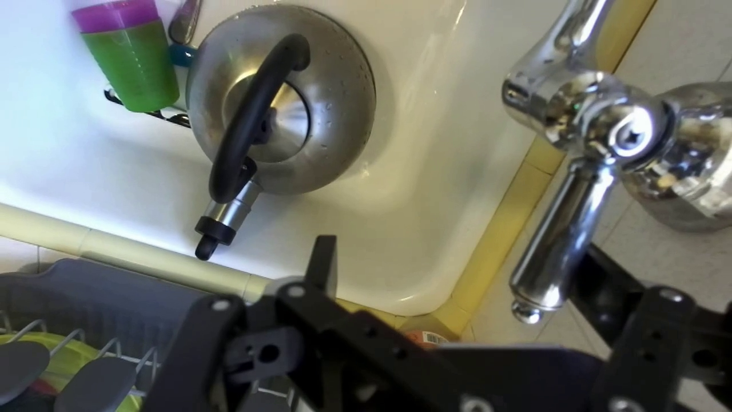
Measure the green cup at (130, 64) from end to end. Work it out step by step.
Real span ≈ 8.3 cm
Edges: (122, 30), (142, 111)
Apparent span = √((142 − 122)² + (111 − 30)²) = 83 px
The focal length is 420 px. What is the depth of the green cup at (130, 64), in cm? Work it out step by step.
Distance from the camera = focal length × real span ÷ apparent span = 420 × 8.3 ÷ 83 = 42.0 cm
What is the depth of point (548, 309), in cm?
14.3
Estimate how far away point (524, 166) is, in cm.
35.2
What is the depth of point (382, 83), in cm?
48.0
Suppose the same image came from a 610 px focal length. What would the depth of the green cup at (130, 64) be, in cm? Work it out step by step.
Distance from the camera = focal length × real span ÷ apparent span = 610 × 8.3 ÷ 83 = 61.0 cm
